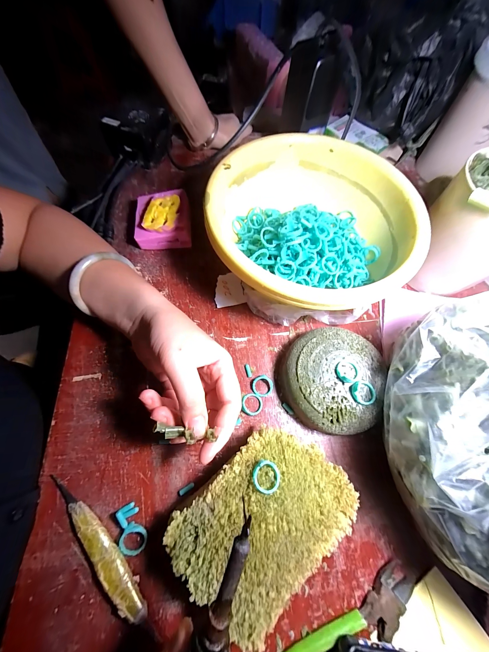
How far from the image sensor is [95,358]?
9.80 inches

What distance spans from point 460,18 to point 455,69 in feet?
0.156

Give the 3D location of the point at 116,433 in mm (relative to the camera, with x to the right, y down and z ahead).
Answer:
(-126, 106, 223)

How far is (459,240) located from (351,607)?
343 millimetres

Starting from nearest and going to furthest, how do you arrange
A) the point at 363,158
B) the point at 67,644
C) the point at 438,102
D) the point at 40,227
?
the point at 67,644, the point at 40,227, the point at 363,158, the point at 438,102

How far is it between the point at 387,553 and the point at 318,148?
431 millimetres

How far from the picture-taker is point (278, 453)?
194mm

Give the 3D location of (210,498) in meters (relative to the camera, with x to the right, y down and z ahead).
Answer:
(-0.026, 0.133, 0.174)

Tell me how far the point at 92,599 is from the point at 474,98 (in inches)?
26.38

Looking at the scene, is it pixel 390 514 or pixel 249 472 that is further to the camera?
pixel 390 514

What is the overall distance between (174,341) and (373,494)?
0.767ft

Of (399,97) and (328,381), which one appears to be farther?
(399,97)

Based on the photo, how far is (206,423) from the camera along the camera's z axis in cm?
17.7

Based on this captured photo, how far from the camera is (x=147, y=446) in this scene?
0.720 ft

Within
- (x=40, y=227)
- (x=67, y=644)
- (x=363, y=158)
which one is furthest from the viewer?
(x=363, y=158)

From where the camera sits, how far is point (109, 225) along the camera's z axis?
0.307 meters

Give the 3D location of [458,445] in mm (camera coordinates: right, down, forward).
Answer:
(132, 74, 139)

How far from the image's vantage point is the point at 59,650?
0.549 ft

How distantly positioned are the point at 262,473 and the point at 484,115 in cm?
50.1

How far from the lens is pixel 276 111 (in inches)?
18.54

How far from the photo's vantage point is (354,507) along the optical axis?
7.13 inches

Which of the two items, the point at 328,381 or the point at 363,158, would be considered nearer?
the point at 328,381

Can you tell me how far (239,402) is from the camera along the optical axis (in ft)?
0.625
